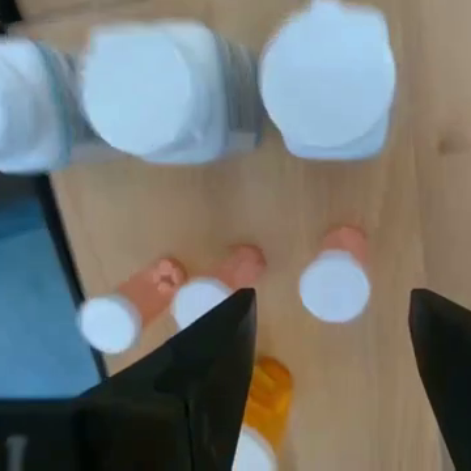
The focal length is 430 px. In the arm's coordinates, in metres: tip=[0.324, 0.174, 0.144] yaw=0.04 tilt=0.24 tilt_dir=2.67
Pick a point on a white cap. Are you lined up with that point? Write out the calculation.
White cap: at (335, 288)
Spot straight below the gripper: (366, 218)
Offset right in the image ≈ -0.008 m
Offset up in the image ≈ -0.015 m
Image right, in the arm's axes = (cos(yaw), sin(yaw)) = (cos(0.04), sin(0.04)) = (0.999, 0.040)
Image up, in the arm's axes = (-sin(yaw), cos(yaw)) = (-0.040, 0.999)
Move = offset right × image right + offset up × image up = -0.008 × (0.999, 0.040) + (-0.015) × (-0.040, 0.999) = (-0.007, -0.015) m
New position = tip + move = (0.324, 0.174) + (-0.007, -0.015) = (0.317, 0.159) m
Distance to move = √((-0.007)² + (-0.015)²) = 0.017 m
Lined up (within 0.02 m)? 0.017 < 0.02, so yes
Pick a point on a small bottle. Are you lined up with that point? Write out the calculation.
Small bottle: at (114, 314)
Spot straight below the gripper: (366, 218)
Offset right in the image ≈ -0.102 m
Offset up in the image ≈ -0.034 m
Image right, in the arm's axes = (cos(yaw), sin(yaw)) = (cos(0.04), sin(0.04)) = (0.999, 0.040)
Image up, in the arm's axes = (-sin(yaw), cos(yaw)) = (-0.040, 0.999)
Move = offset right × image right + offset up × image up = -0.102 × (0.999, 0.040) + (-0.034) × (-0.040, 0.999) = (-0.101, -0.038) m
New position = tip + move = (0.324, 0.174) + (-0.101, -0.038) = (0.223, 0.136) m
Distance to move = √((-0.101)² + (-0.038)²) = 0.108 m
Lined up (within 0.02 m)? 0.108 ≥ 0.02, so no
